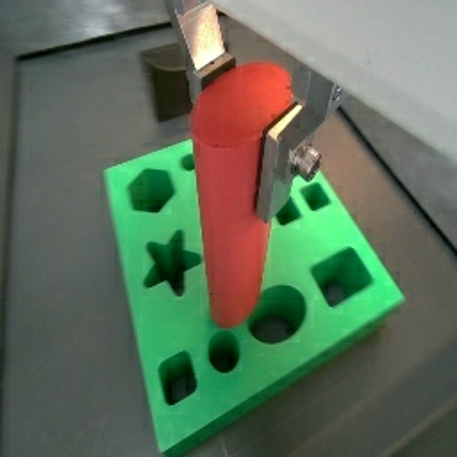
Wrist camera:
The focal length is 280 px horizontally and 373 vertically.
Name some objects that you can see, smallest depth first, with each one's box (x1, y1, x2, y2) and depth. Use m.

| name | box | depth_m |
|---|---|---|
| green shape sorter block | [105, 141, 403, 455] | 0.306 |
| dark gray block | [141, 43, 193, 121] | 0.480 |

